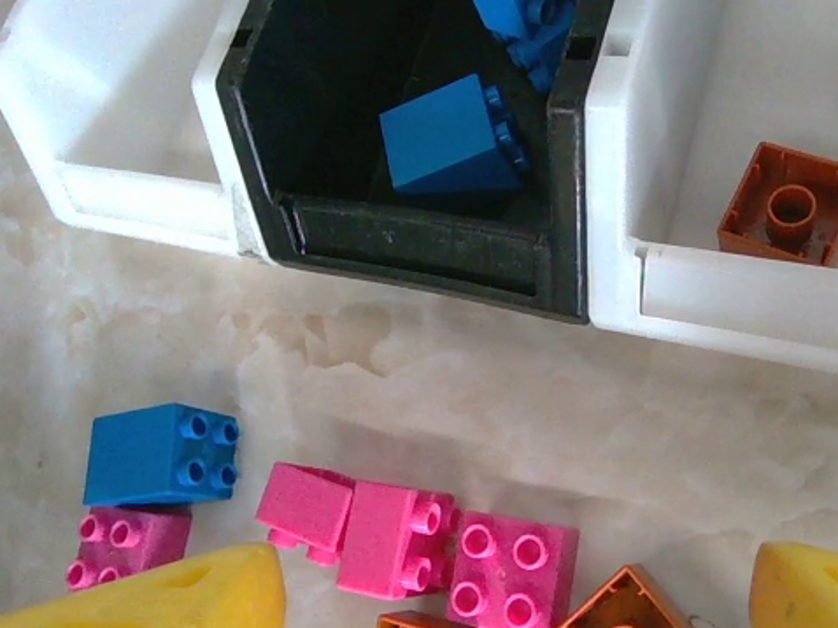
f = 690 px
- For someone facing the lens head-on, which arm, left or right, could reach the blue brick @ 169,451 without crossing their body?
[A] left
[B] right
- [B]
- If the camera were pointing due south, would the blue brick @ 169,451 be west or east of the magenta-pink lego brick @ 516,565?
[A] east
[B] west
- [A]
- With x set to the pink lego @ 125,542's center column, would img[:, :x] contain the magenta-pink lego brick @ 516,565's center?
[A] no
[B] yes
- [A]
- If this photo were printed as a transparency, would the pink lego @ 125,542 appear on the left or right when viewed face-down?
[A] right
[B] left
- [A]
